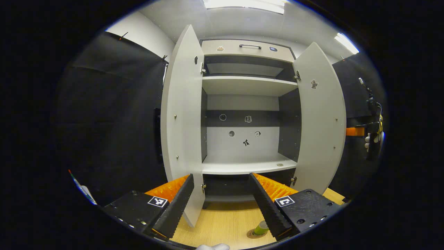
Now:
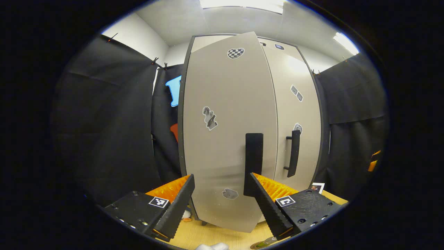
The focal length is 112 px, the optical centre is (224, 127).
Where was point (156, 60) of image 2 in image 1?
[165, 57]
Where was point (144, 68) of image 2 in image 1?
[154, 65]
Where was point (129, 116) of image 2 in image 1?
[142, 107]
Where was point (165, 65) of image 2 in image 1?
hidden
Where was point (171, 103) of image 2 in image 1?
hidden
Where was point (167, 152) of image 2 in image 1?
hidden
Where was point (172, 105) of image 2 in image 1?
hidden
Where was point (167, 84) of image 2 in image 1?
hidden
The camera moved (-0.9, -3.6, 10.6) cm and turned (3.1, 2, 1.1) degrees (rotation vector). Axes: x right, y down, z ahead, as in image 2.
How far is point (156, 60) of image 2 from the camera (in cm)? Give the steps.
Match in image 1: (165, 57)
Lens distortion: too large to triangulate
Depth by eye ≈ 69.7 cm
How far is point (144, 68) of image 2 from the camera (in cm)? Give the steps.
Match in image 1: (154, 65)
Lens distortion: too large to triangulate
Depth by eye ≈ 59.7 cm
